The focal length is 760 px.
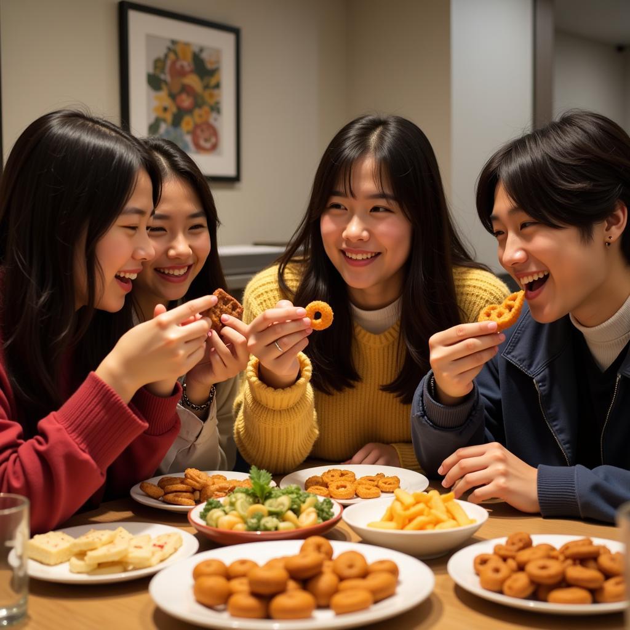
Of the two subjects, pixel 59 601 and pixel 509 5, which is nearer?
pixel 59 601

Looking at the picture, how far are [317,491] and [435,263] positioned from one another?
0.99 metres

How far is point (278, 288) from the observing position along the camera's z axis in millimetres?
2414

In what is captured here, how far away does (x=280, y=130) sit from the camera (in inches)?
185

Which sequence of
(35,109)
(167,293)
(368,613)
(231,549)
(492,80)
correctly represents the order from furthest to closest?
(492,80) > (35,109) > (167,293) > (231,549) > (368,613)

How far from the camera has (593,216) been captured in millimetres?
1716

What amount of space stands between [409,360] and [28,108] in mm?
2289

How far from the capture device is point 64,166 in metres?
1.55

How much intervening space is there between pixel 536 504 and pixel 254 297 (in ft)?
3.87

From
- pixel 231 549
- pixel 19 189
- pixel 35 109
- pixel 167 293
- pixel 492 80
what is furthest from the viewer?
pixel 492 80

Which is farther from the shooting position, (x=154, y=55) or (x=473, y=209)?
(x=473, y=209)

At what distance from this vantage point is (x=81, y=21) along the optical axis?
3.66 m

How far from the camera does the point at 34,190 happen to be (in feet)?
5.11

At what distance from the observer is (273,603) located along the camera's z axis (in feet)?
3.20

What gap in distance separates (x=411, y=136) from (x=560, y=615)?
159 cm

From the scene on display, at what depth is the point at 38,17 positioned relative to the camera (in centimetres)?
351

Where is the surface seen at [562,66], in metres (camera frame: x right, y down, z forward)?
(2.12, -2.14, 6.51)

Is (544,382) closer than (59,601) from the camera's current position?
No

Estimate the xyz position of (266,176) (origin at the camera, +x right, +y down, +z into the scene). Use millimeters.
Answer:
(-300, -850, 4645)

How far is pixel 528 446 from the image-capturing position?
72.7 inches

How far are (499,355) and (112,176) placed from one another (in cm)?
103

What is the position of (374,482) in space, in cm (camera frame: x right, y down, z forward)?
(13, 36, 166)

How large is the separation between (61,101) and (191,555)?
2936 mm
